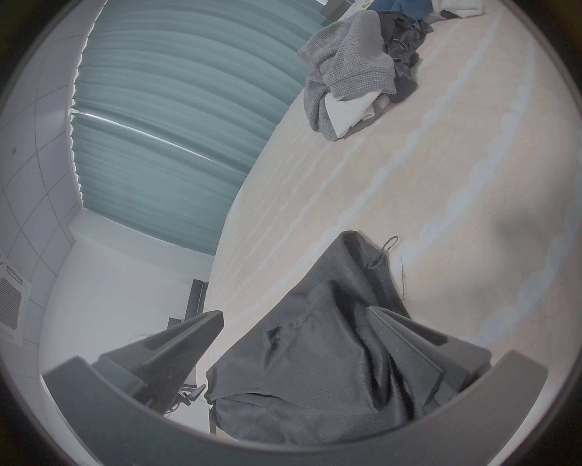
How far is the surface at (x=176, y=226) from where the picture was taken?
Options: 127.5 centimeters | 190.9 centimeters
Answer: 190.9 centimeters
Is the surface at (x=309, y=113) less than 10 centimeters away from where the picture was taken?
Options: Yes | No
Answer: No
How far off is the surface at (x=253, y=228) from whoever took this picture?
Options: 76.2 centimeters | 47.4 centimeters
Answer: 47.4 centimeters
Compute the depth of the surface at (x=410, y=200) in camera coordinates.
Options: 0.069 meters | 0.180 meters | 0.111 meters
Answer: 0.111 meters
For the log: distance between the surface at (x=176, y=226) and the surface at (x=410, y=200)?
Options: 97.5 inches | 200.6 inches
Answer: 97.5 inches
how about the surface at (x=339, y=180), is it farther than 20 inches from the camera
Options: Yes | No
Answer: No
